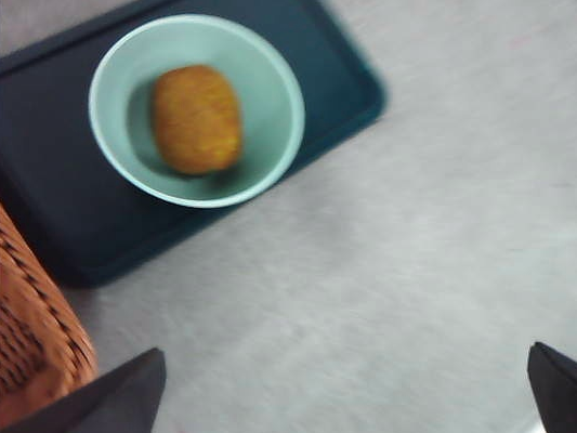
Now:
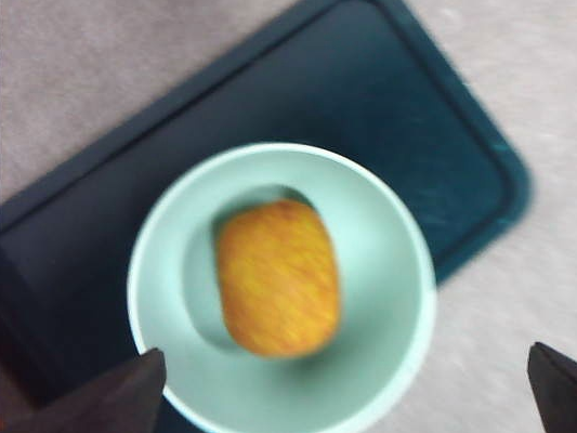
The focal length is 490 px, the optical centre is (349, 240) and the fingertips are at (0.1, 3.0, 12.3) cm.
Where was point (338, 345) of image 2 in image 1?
[239, 169]
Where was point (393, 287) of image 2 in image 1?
[275, 117]
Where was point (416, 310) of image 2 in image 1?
[288, 133]
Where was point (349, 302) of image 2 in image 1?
[247, 138]
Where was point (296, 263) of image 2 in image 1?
[209, 99]
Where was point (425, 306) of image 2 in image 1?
[294, 133]
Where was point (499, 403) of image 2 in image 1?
[357, 242]
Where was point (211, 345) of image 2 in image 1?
[146, 167]
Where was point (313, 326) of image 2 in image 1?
[220, 144]
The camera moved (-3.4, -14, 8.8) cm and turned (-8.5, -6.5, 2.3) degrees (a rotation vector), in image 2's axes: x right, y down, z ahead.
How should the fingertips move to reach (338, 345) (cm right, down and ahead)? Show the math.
In image 1: (239, 169)
Lens distortion: small
Without the rotation = (239, 169) rotated by (8.5, 6.5, -2.3) degrees = (289, 98)
Disparity in y = 98 - 345 = -247 px
Pixels from centre = 98 - 240 = -142 px
Depth = (focal length · move down - pixels from centre · move ahead) / disparity = (490 · (-14) - (-142) · 8.8) / (-247) = (-6860 - (-1249.6)) / (-247) = -5610.4 / (-247) = 22.7 cm
Right of the camera = (x - centre x) · depth / focal length = (338 - 349) · 22.7 / 490 = -0.5 cm
Down from the camera = (y - centre y) · depth / focal length = (345 - 240) · 22.7 / 490 = 4.9 cm
Offset = (right, down, depth) - fingertips = (-0.5, 4.9, 22.7) - (0.1, 3.0, 12.3) = (-0.6, 1.9, 10.4) cm
Between the fingers? no
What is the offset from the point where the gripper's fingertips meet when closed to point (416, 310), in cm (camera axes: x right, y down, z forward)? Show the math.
In image 1: (288, 133)
Lens distortion: small
Without the rotation = (288, 133) rotated by (8.5, 6.5, -2.3) degrees = (337, 56)
Disparity in y = 56 - 310 = -254 px
Pixels from centre = 56 - 240 = -184 px
Depth = (focal length · move down - pixels from centre · move ahead) / disparity = (490 · (-14) - (-184) · 8.8) / (-254) = (-6860 - (-1619.2)) / (-254) = -5240.8 / (-254) = 20.6 cm
Right of the camera = (x - centre x) · depth / focal length = (416 - 349) · 20.6 / 490 = 2.8 cm
Down from the camera = (y - centre y) · depth / focal length = (310 - 240) · 20.6 / 490 = 2.9 cm
Offset = (right, down, depth) - fingertips = (2.8, 2.9, 20.6) - (0.1, 3.0, 12.3) = (2.7, -0.1, 8.3) cm
Between the fingers? no
